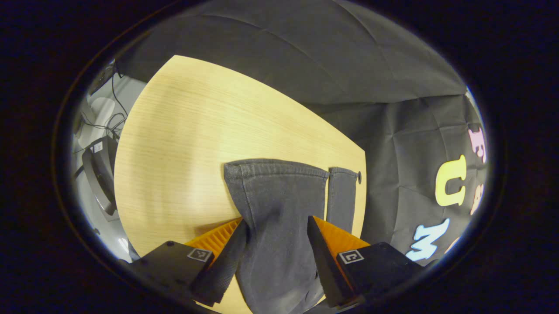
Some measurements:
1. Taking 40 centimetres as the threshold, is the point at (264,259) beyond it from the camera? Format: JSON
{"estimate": false}
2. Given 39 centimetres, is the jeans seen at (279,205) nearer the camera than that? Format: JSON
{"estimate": true}
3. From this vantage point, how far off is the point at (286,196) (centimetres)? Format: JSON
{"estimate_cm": 21.0}
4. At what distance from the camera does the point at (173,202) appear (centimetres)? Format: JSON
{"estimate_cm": 11.1}
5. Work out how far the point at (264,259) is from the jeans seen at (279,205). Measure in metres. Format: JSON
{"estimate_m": 0.098}
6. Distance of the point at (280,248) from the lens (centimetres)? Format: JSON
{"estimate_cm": 17.5}
